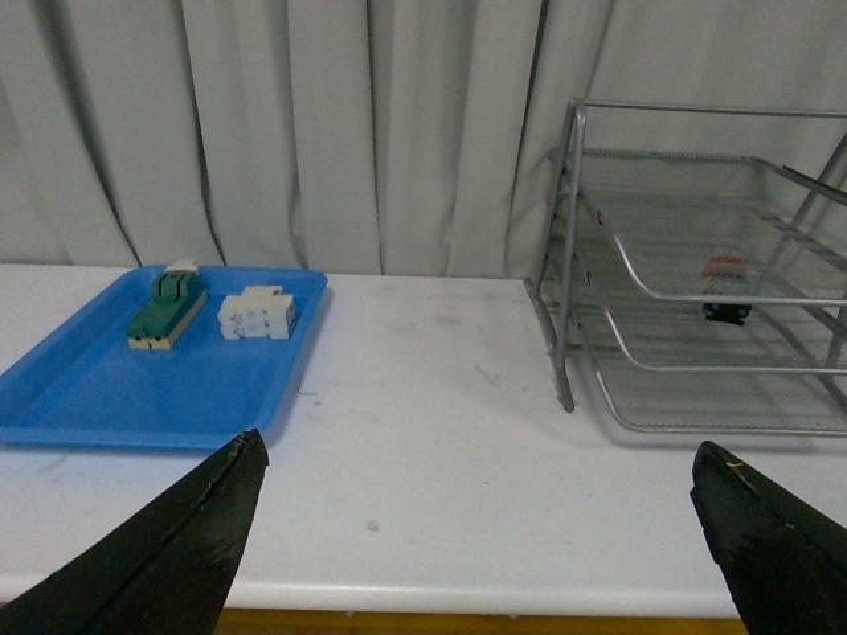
the white block at pixel (258,314) aperture needed ... 8.4 centimeters
closer to camera (the green-and-cream switch block at pixel (164,306) vs the blue tray) ... the blue tray
the white block at pixel (258,314) distance from viewpoint ... 59.4 centimeters
